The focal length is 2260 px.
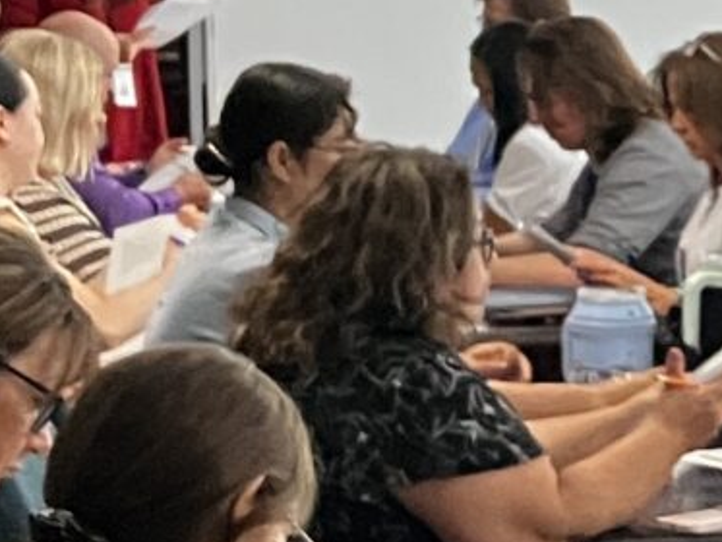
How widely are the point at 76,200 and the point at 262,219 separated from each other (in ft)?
4.01

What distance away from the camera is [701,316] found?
3.42 m

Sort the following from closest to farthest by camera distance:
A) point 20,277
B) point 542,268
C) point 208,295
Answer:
point 20,277
point 208,295
point 542,268

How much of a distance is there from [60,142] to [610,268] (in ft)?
3.94

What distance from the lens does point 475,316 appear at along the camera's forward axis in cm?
273

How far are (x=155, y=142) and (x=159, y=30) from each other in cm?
51

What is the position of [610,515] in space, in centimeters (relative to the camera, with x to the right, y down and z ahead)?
(29, 28, 260)

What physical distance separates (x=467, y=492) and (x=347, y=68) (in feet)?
14.3

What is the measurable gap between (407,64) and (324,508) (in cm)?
438

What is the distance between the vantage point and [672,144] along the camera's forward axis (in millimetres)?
4529

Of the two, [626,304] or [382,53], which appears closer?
[626,304]

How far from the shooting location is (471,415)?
2.48 m

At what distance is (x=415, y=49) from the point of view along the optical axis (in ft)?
22.4

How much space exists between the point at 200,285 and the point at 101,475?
1.60 meters

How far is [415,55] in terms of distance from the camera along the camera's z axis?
6.82m

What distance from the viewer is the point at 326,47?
266 inches

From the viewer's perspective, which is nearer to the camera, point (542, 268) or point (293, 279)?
point (293, 279)

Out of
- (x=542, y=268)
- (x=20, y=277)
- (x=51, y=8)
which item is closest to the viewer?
(x=20, y=277)

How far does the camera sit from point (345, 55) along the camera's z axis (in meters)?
6.76

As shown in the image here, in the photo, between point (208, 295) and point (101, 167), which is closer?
point (208, 295)

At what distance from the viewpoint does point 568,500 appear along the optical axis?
8.41ft

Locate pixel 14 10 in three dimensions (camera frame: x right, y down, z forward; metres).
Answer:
(-0.95, -0.71, 6.26)

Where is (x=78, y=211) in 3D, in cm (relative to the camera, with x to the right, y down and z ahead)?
(-55, -11, 443)
